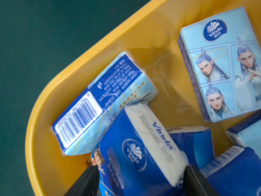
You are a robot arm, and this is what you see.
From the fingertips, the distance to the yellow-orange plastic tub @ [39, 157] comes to 6.5cm.
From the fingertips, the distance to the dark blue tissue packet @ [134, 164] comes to 1.1cm.
